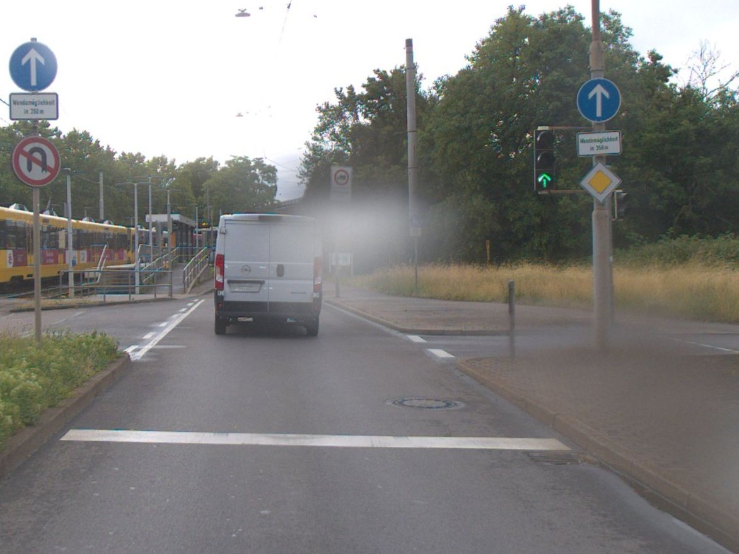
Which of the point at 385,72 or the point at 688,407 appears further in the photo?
the point at 385,72

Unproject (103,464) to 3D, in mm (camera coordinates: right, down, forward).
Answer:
(-1822, 1229, 6873)

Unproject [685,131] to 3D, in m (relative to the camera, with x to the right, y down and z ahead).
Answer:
(13.67, -6.06, 45.42)

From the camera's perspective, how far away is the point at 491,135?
4838cm

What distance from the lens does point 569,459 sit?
7.78m

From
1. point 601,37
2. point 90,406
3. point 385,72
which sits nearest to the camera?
point 90,406

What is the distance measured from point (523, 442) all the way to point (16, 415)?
13.3 ft

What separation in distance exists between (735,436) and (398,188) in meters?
50.1

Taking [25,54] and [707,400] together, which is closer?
[707,400]

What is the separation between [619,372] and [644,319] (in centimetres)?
1108

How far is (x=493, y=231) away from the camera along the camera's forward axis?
50701 mm

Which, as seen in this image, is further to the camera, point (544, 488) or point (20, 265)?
point (20, 265)

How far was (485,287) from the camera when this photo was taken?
32770mm

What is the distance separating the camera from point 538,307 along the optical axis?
2688 centimetres

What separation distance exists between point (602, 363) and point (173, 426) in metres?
7.42

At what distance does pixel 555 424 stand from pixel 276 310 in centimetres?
950

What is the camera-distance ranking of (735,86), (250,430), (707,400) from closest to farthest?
(250,430) < (707,400) < (735,86)

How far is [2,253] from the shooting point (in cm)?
4065

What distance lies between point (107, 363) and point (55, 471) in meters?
5.46

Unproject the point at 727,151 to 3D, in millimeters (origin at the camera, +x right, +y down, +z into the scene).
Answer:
(15794, -5292, 46335)

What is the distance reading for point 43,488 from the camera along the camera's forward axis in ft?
20.5

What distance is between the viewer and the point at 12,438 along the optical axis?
23.0ft

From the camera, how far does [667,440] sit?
26.6 ft
